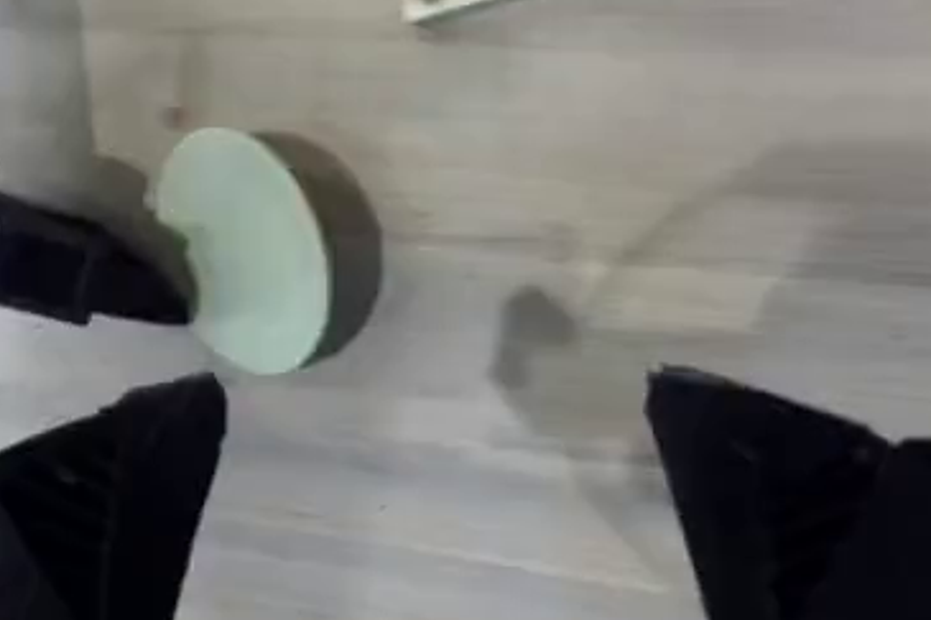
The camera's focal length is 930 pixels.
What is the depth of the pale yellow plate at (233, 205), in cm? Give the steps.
Real size ≈ 11.9 cm
Edge pixels: (209, 127), (285, 371)
Size in the image = sqrt((285 - 209)^2 + (371 - 127)^2) = 256 px
Depth = focal length * real size / size in the image = 930 * 11.9 / 256 = 43.2 cm
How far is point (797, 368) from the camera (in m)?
0.391
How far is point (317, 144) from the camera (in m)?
0.436
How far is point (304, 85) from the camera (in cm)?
43.5
